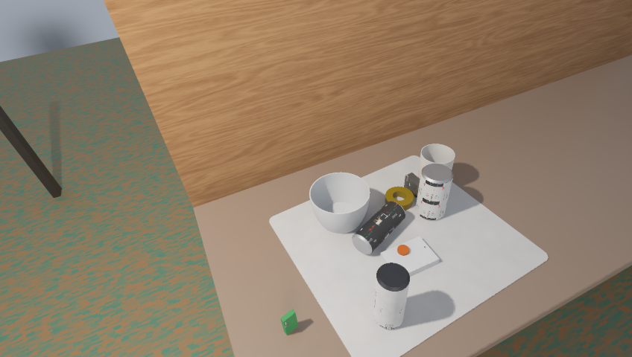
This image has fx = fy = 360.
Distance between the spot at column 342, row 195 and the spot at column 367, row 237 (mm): 170mm
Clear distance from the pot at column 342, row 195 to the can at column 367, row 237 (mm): 13mm
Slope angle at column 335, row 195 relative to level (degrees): 73 deg
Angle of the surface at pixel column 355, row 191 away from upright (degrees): 12 deg
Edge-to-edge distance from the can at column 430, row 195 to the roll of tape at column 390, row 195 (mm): 9mm
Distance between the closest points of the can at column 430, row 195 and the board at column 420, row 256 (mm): 62mm
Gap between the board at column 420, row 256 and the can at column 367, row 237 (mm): 13mm
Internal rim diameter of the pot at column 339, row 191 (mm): 130mm
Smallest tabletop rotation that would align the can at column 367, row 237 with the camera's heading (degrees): 47 deg
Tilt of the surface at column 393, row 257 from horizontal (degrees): 0 deg
